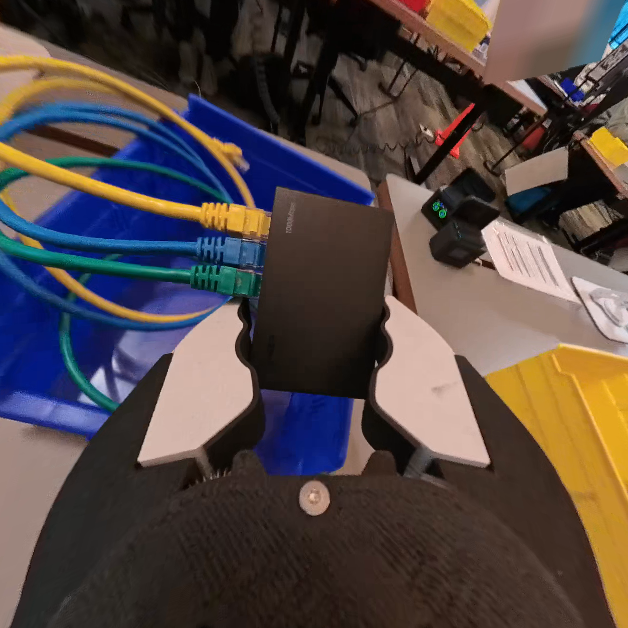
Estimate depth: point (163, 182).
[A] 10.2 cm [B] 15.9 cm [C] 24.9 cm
C
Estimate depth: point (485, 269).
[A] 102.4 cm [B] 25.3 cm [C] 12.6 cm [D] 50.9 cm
D
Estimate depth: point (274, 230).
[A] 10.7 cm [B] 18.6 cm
A
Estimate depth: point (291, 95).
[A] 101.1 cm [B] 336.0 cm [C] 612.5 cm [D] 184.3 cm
D
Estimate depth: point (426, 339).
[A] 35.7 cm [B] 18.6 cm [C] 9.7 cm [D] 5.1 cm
C
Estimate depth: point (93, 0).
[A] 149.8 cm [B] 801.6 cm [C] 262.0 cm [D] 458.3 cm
A
